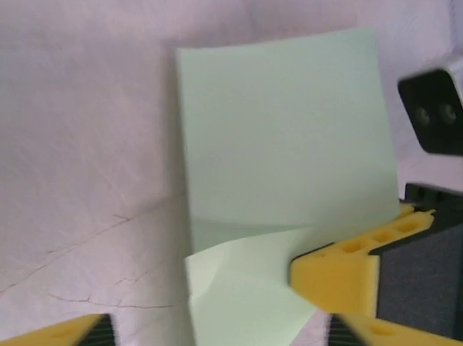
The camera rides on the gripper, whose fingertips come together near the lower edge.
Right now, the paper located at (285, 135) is 12 centimeters from the gripper tips.
